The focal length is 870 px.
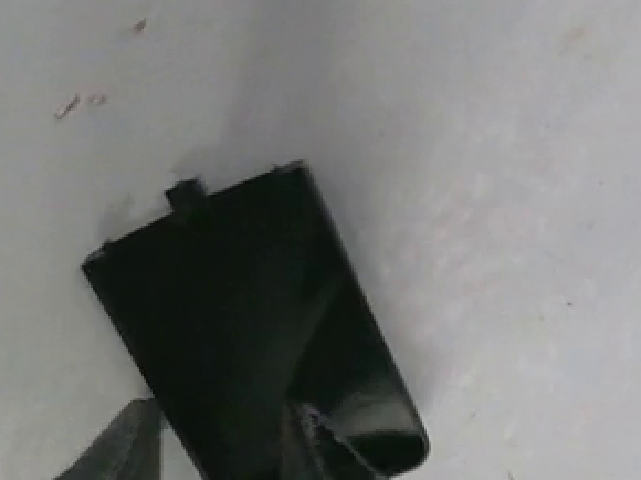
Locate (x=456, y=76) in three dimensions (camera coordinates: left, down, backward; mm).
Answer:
(-20, -24, -135)

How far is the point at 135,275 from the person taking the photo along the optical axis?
0.137 meters

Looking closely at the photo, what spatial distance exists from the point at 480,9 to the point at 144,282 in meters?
0.065

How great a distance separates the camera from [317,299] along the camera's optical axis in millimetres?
140

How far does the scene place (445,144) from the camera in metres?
0.138

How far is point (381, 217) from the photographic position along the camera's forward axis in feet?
0.463

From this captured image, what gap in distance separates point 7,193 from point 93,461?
0.050m

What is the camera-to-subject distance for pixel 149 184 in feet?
0.446

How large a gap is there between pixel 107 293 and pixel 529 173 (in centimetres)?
6.9

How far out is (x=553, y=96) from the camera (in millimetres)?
137

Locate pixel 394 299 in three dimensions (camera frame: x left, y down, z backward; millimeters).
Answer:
(-12, 10, -146)

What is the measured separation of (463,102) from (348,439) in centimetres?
5.7

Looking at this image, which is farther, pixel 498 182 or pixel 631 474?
pixel 631 474

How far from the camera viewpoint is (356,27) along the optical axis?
131 millimetres

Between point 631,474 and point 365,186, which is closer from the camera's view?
point 365,186

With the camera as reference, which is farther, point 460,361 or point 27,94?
point 460,361

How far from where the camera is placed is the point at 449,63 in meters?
0.134

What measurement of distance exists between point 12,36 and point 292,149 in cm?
4.5

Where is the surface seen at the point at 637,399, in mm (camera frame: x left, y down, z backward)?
(-55, 28, -156)

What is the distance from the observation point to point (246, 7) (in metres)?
0.129

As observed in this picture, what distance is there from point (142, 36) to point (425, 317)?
64 millimetres
